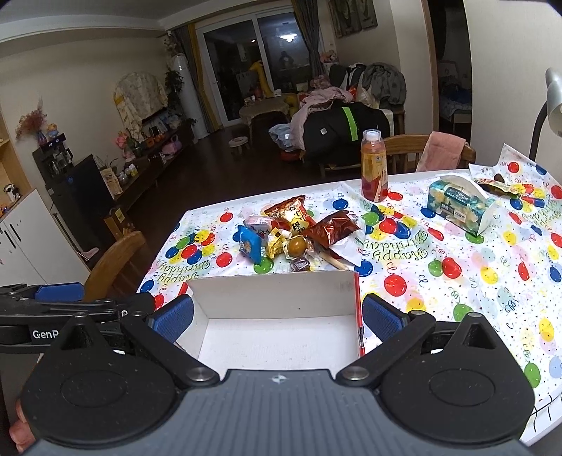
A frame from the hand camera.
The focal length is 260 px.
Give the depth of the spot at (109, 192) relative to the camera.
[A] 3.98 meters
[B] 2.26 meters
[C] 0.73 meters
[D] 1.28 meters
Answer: B
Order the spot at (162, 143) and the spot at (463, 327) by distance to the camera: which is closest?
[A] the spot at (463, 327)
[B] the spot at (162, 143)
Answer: A
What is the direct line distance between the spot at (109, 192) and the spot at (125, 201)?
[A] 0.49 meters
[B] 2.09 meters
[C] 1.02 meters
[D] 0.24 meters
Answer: D
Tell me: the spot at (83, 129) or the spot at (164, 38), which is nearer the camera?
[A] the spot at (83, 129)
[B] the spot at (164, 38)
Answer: A
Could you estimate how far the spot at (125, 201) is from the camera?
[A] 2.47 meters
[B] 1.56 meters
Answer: A
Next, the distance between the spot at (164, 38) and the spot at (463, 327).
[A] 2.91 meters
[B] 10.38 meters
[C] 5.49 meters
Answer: C
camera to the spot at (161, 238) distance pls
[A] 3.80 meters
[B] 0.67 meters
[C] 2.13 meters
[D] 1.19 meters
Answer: C
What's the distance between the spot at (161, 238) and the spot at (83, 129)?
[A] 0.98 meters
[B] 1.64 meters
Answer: B
